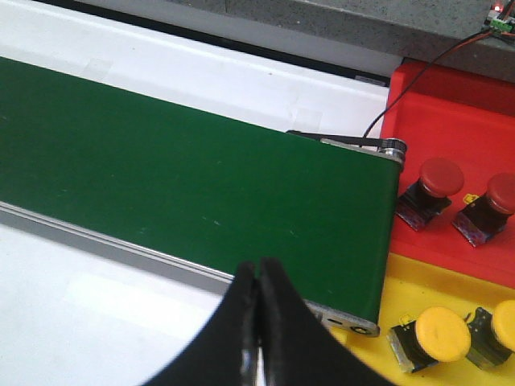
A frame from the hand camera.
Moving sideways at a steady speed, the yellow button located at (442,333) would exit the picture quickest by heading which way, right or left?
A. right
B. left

A

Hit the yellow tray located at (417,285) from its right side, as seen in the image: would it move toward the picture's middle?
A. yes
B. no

A

